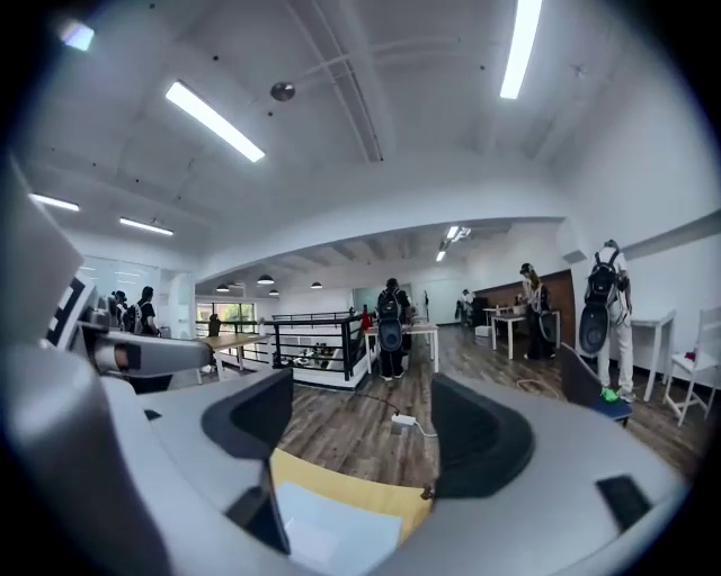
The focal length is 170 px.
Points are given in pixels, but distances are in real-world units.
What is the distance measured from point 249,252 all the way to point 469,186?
4.13m

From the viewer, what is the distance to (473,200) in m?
1.98

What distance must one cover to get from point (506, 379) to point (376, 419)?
188.1 cm

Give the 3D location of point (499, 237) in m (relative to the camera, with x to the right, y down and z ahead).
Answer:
(4.036, -1.530, 4.110)

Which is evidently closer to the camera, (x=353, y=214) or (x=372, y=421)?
(x=372, y=421)

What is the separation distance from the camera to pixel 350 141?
2130 millimetres

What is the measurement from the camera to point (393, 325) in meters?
2.36

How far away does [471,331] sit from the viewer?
17.552ft

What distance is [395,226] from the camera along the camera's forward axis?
2.27 m

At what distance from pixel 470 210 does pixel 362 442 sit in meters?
2.94

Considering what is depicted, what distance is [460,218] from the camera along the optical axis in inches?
79.54

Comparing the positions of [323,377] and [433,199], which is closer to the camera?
[433,199]

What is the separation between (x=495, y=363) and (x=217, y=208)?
687.5cm

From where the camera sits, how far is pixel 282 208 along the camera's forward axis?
2942 millimetres

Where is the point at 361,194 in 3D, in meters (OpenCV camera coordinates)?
(-0.026, -1.512, 2.475)

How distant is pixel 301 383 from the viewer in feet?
7.95

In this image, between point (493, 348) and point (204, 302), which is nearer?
point (493, 348)
